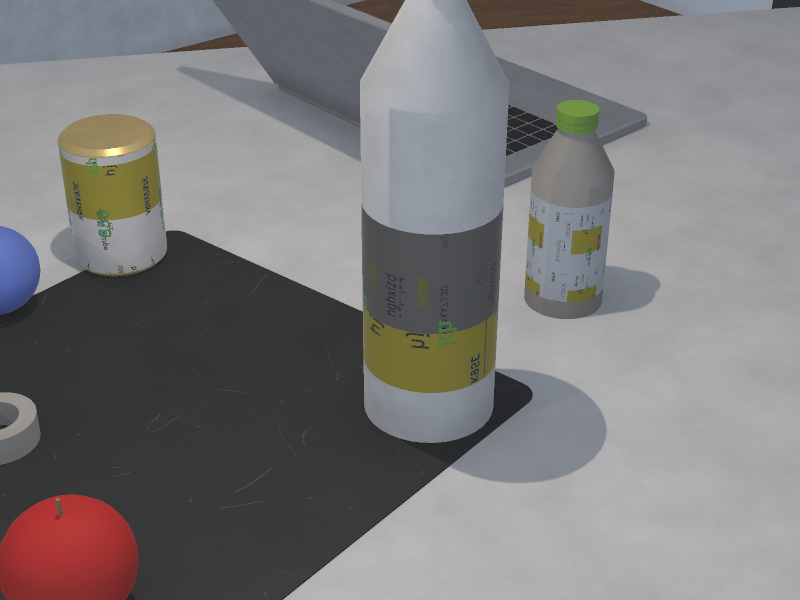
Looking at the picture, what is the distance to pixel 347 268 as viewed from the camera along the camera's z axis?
105.2 cm

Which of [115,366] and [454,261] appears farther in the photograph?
[115,366]

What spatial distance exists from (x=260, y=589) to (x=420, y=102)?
0.948 ft

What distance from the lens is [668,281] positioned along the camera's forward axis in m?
1.04

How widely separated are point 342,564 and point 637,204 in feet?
1.69

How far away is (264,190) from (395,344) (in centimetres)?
38.5

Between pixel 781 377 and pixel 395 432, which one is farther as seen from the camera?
pixel 781 377

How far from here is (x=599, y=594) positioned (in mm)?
741

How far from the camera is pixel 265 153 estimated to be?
1234 millimetres

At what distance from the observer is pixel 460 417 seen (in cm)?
85.2

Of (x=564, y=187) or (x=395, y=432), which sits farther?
(x=564, y=187)

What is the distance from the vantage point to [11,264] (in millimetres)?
953

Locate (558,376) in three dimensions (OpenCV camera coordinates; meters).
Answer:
(0.112, 0.054, 0.924)

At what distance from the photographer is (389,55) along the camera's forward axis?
74.6 cm

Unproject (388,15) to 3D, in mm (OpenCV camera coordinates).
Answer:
(-35, -865, 3989)

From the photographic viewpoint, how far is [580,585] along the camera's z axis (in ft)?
2.45

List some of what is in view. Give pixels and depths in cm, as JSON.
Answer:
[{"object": "can", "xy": [113, 194], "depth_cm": 99.6}]

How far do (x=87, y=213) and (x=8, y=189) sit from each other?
0.650 ft
